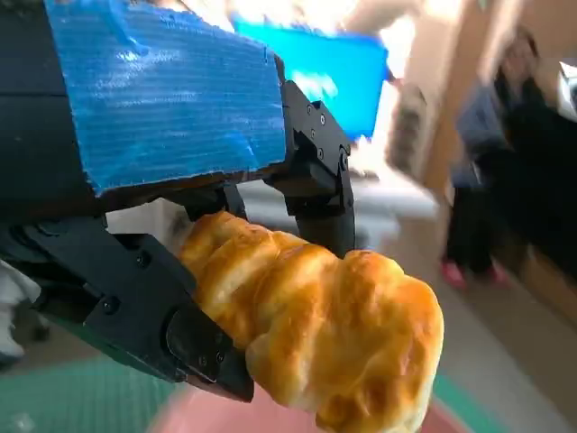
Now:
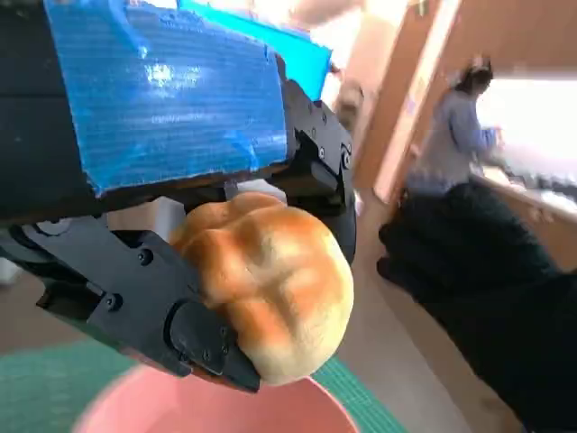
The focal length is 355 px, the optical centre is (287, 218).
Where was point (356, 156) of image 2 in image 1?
[421, 164]
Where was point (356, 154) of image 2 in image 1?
[421, 162]
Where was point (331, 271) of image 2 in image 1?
moved
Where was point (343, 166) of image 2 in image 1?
on the gripper
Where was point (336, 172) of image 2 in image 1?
on the gripper
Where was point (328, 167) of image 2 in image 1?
on the gripper
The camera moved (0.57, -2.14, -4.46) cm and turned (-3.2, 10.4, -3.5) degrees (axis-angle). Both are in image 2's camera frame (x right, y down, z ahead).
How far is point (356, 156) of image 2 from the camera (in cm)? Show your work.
In image 1: (421, 164)
Lens distortion: small
With the camera's turn undone = (421, 164) rotated by (3.2, -10.4, 3.5) degrees = (356, 153)
Parallax in y = 153 - 156 = -3 px, too small to triangulate
Depth by eye ≈ 440.4 cm
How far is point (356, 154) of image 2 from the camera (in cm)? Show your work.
In image 1: (421, 162)
Lens distortion: small
With the camera's turn undone = (421, 162) rotated by (3.2, -10.4, 3.5) degrees = (356, 151)
Parallax in y = 151 - 154 = -3 px, too small to triangulate
Depth by eye ≈ 440.5 cm
